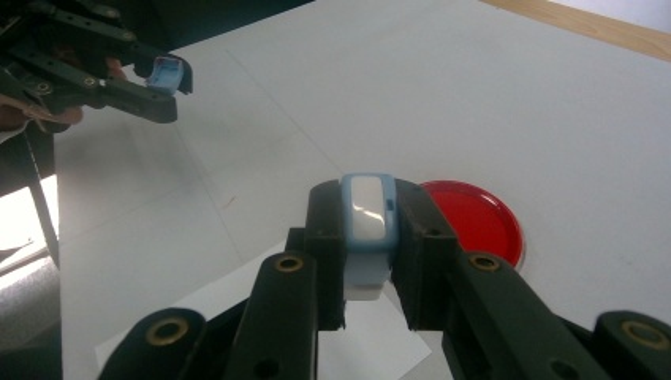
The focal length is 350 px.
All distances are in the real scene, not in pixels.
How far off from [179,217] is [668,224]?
310 mm

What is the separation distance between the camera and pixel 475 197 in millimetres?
211

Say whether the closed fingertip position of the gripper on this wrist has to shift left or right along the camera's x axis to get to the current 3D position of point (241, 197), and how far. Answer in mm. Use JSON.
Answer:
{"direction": "left", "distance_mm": 77}

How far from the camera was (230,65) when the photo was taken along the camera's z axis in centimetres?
38.6

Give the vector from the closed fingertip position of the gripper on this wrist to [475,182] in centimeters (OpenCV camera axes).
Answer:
(8.8, -1.1, 12.4)

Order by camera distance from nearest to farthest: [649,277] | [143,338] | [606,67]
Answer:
1. [143,338]
2. [649,277]
3. [606,67]

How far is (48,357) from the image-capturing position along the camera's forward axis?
0.195 meters

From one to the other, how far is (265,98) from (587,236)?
28.0cm

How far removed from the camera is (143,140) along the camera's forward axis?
0.313 meters

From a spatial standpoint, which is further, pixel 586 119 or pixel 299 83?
pixel 299 83

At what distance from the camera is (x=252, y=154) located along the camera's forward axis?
0.930 feet

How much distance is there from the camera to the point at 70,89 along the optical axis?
0.665ft

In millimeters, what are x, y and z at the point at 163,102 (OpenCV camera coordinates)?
(-104, -53, 207)

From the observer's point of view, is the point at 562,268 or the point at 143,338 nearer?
the point at 143,338

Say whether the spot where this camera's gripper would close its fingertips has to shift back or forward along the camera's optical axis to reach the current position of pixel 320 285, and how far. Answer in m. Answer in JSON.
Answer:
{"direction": "back", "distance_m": 0.036}

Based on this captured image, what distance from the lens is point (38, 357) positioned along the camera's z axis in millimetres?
208

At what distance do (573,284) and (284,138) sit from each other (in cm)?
22.3

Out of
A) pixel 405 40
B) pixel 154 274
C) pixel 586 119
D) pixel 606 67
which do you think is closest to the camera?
pixel 154 274

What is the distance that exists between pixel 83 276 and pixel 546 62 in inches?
16.38

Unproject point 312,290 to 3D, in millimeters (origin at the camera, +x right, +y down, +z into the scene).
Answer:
(-4, 18, 63)

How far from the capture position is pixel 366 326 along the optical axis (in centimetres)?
18.1

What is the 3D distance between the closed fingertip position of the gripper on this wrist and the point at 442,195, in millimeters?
119

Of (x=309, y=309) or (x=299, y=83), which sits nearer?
(x=309, y=309)

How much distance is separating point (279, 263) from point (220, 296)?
15.0cm

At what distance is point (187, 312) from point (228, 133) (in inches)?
10.36

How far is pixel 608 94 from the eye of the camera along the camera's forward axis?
0.281 m

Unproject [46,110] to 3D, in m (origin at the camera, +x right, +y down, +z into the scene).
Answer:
(-0.173, -0.048, 0.205)
